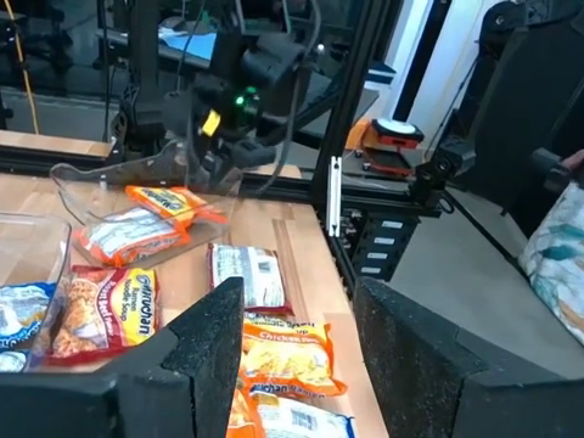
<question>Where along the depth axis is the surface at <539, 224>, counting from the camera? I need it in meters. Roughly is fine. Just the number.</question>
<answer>2.67</answer>
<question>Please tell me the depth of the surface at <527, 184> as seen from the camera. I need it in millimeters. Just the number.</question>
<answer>2900</answer>
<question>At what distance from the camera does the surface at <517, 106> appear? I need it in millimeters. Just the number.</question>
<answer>2862</answer>
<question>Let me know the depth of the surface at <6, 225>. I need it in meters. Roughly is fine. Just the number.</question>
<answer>0.57</answer>
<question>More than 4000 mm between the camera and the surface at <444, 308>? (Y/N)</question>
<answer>N</answer>
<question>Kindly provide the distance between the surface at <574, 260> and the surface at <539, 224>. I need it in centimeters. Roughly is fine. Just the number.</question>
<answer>55</answer>
